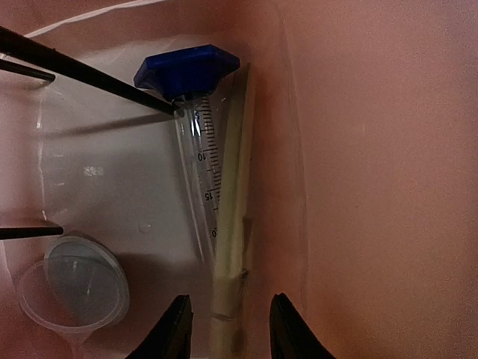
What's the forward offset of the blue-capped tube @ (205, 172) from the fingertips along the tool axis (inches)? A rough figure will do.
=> 2 inches
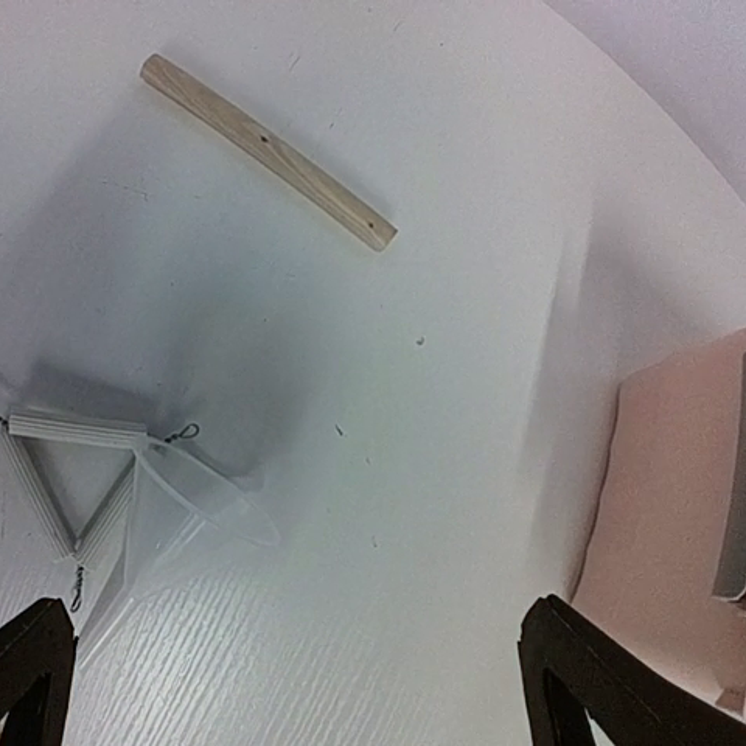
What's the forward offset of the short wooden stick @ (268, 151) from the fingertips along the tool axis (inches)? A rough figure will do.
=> 8 inches
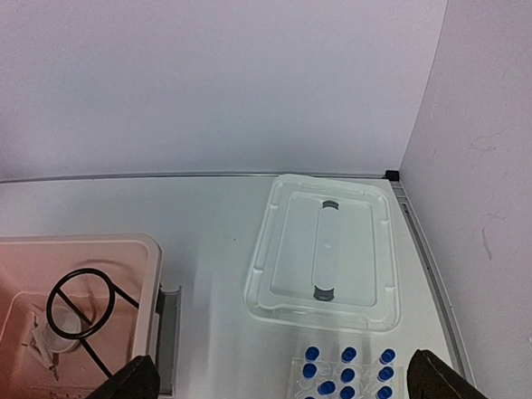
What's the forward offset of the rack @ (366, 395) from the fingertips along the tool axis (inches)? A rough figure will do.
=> 5 inches
